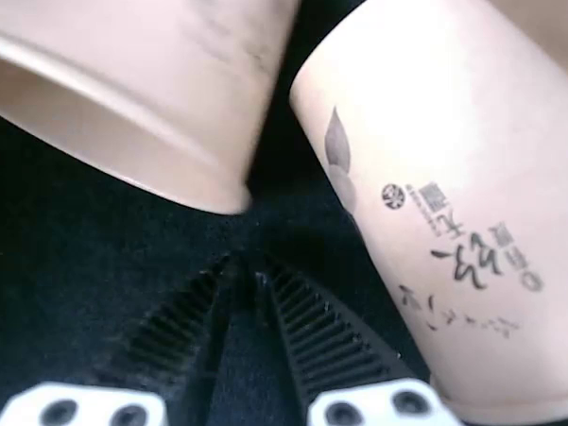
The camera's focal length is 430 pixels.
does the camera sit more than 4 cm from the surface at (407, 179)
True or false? True
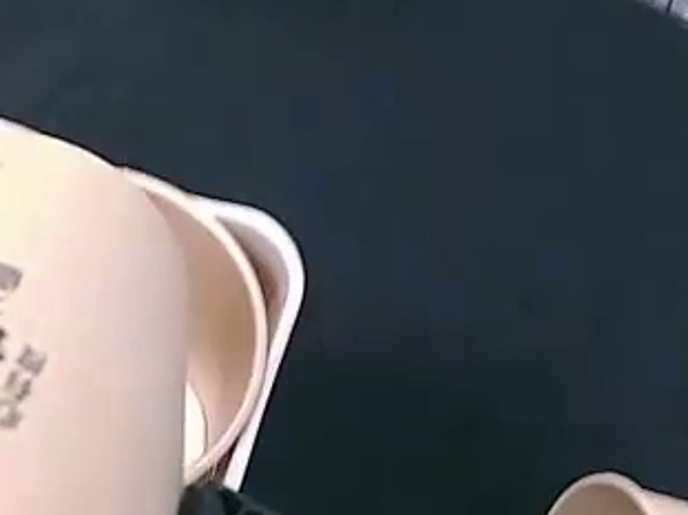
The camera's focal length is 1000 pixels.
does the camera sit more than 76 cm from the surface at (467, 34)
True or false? False
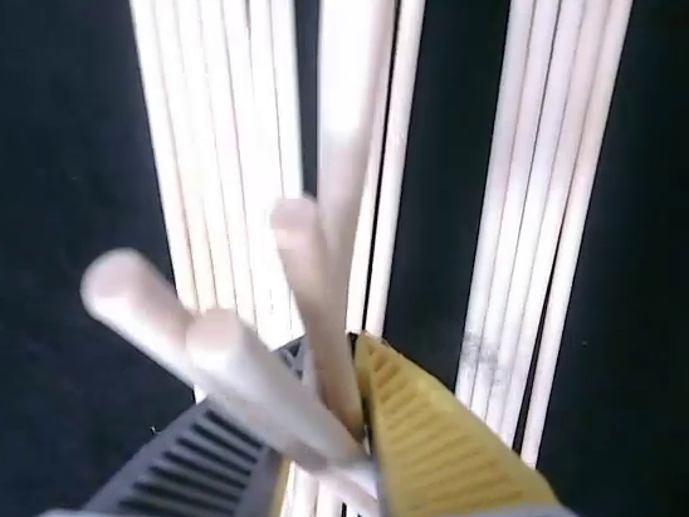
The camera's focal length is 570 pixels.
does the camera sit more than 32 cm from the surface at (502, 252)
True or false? False
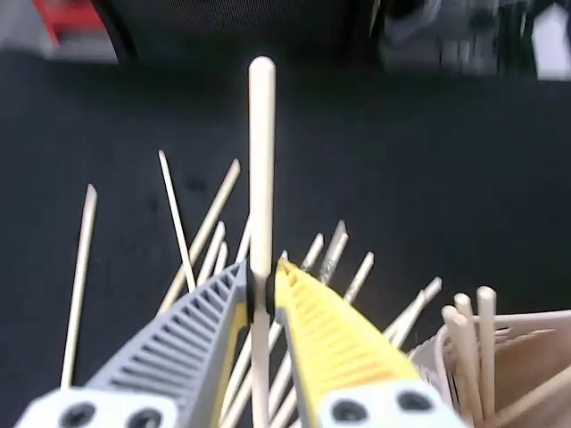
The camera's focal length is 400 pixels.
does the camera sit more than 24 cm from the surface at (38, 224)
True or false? True
